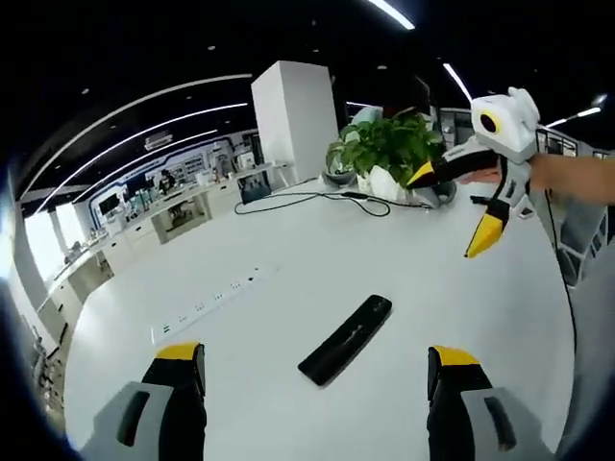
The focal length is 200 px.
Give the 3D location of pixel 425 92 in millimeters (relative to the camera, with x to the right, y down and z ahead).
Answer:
(1014, -1453, 1310)

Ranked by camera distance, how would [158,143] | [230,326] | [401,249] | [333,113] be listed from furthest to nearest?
[158,143] → [333,113] → [401,249] → [230,326]

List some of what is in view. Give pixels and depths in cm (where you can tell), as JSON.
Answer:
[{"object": "black remote control", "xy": [346, 339], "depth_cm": 22.7}, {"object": "broad white table", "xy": [287, 288], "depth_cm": 34.7}, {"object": "potted plant", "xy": [382, 155], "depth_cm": 50.9}, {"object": "white power strip", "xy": [207, 304], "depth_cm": 33.1}, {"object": "black cable", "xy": [320, 195]}]

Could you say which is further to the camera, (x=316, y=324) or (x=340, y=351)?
(x=316, y=324)

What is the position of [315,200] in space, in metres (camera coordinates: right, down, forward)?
(-0.010, -0.174, 0.766)

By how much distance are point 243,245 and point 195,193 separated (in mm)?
2054

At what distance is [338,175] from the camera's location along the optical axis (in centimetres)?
84.1

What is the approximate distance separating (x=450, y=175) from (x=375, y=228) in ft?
0.925

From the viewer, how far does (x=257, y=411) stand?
0.530 feet

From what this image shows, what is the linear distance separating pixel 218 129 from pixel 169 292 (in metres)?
5.235

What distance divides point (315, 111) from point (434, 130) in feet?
8.950

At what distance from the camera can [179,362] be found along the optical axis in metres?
0.068

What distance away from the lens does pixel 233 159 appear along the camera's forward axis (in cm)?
295.4

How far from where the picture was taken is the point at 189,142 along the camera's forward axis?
3.836 m

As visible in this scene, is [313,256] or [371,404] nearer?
[371,404]

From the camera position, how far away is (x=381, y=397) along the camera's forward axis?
0.531ft

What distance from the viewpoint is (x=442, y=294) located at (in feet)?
0.875

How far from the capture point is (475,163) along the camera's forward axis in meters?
0.181
